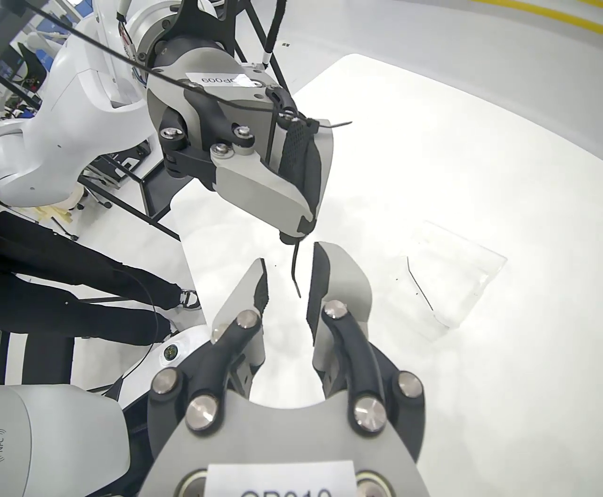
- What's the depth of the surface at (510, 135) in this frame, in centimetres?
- 29.9 centimetres
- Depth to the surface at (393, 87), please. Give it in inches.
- 16.8 inches
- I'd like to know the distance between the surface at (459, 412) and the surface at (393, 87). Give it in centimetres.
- 51.8 centimetres
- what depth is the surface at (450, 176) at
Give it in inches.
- 12.5 inches
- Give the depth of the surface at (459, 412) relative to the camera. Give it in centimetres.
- 21.9 centimetres
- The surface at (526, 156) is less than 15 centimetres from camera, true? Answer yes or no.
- no
